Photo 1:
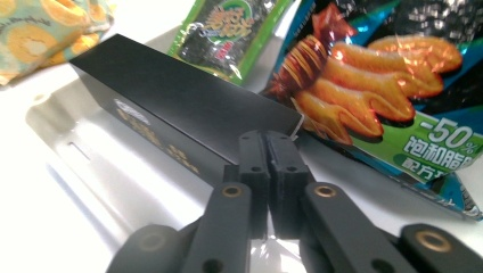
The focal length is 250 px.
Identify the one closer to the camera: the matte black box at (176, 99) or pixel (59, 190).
The matte black box at (176, 99)
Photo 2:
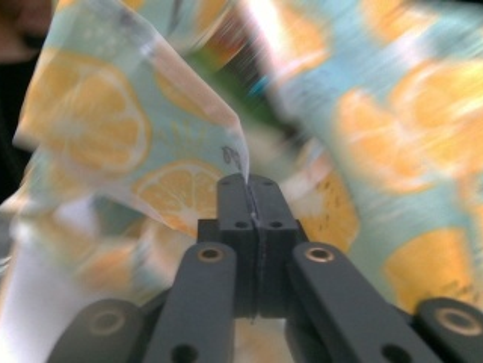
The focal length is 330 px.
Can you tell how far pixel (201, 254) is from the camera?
Approx. 6.9 centimetres
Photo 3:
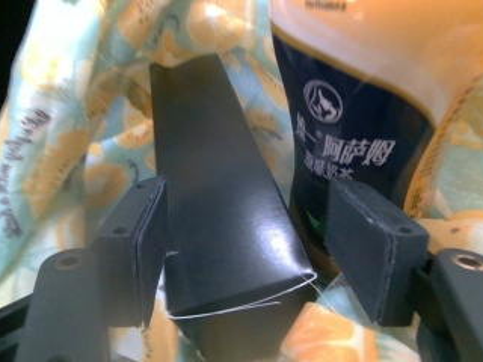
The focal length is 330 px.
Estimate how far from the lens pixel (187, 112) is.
Approx. 16.5 centimetres
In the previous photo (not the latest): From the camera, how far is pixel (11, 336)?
Approx. 18.6 centimetres
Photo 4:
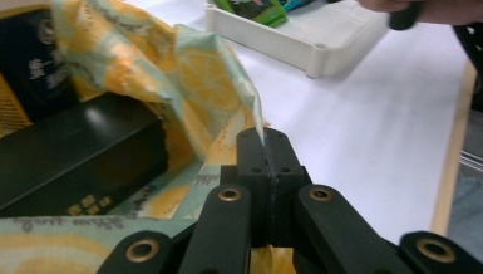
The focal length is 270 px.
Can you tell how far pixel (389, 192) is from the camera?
Approx. 21.6 centimetres
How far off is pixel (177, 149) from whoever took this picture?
Approx. 20.2 centimetres
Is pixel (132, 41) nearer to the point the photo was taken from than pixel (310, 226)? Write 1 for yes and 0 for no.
0
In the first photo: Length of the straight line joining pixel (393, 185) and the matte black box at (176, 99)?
Approx. 14.9 centimetres
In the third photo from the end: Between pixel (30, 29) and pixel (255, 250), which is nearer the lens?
Pixel (255, 250)
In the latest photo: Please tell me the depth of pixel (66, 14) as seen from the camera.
Approx. 17.5 centimetres
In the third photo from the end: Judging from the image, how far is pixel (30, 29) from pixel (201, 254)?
Approx. 25.3 centimetres
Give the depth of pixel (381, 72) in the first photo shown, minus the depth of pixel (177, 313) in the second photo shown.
7.0 centimetres
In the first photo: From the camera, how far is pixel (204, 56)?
Approx. 24.0 centimetres
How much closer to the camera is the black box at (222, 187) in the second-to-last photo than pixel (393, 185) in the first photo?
2.7 centimetres
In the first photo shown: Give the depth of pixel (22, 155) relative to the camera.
Approx. 20.9 centimetres
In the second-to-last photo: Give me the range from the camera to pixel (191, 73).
Approx. 18.5 centimetres
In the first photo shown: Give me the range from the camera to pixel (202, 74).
Approx. 16.6 centimetres
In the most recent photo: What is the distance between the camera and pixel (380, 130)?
Approx. 26.9 centimetres
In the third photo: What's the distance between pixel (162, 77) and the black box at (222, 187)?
Approx. 9.3 centimetres
